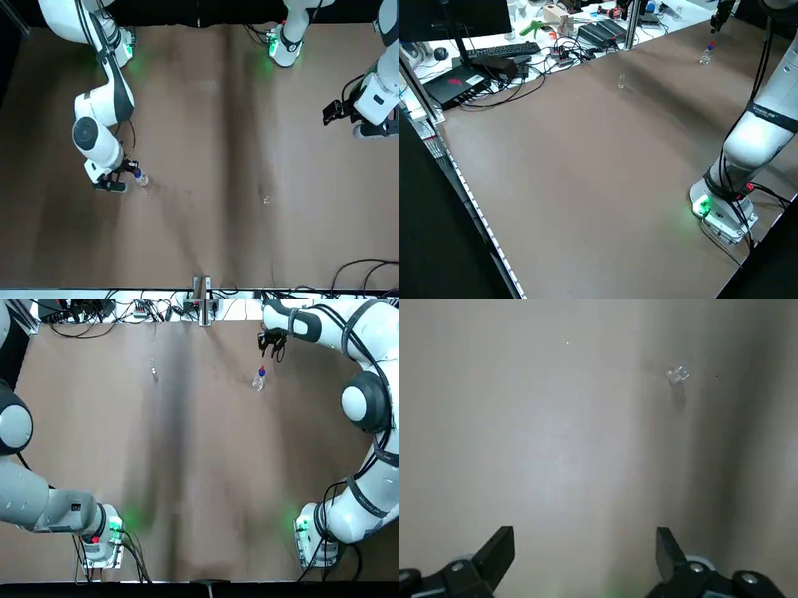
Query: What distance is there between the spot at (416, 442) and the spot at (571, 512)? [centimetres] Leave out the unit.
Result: 42.1
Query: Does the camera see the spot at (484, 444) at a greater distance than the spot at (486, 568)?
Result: Yes.
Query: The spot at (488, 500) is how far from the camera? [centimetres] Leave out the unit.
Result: 61.7
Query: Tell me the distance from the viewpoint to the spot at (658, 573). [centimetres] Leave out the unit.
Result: 64.3
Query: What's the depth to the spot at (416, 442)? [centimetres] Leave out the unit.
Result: 59.0
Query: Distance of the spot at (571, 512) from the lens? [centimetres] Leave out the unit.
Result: 61.3
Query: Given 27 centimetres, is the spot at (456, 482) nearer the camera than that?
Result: No.
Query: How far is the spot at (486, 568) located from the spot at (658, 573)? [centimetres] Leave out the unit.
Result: 63.4
